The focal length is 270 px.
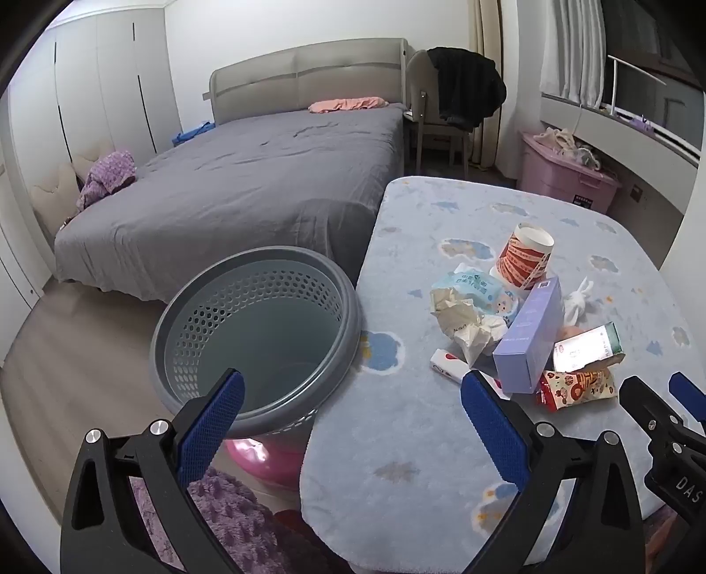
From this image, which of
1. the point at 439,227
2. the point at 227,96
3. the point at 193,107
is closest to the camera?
the point at 439,227

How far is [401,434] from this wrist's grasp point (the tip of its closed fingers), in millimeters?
119

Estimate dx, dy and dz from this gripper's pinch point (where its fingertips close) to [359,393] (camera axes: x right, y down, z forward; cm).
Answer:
(0.6, 5.5, 10.7)

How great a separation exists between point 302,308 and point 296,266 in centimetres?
8.0

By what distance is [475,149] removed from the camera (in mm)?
1757

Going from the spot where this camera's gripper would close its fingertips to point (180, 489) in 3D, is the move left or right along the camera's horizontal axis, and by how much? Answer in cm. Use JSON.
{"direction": "left", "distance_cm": 4.0}

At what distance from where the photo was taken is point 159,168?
1.048 m

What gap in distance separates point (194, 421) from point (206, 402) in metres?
0.012

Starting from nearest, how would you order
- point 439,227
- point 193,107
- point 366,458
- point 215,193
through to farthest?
point 366,458, point 439,227, point 215,193, point 193,107

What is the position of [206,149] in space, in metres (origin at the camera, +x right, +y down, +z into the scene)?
(-0.783, -0.778, 1.130)

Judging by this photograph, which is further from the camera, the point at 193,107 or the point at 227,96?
the point at 193,107

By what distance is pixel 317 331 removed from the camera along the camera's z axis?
0.447 metres

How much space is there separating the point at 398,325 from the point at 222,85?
285.2cm

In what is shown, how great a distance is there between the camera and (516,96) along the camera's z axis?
1.168 metres

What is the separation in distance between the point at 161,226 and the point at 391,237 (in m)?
0.547

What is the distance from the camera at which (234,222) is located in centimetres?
47.9

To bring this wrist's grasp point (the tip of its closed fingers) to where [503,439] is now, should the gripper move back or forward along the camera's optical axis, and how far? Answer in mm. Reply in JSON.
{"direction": "back", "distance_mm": 60}

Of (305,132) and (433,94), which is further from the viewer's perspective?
(433,94)

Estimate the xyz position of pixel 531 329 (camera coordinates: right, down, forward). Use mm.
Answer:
(154, 29, 198)

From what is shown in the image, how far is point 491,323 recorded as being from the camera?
0.796 feet

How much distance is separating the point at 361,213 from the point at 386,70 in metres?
2.000

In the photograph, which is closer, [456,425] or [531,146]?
[456,425]

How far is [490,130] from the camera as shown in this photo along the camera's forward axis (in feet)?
5.329

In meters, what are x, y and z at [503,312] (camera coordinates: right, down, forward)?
(0.167, 0.019, 0.269)

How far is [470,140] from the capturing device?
5.637 ft

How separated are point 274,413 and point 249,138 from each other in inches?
53.20

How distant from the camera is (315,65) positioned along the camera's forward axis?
5.381ft
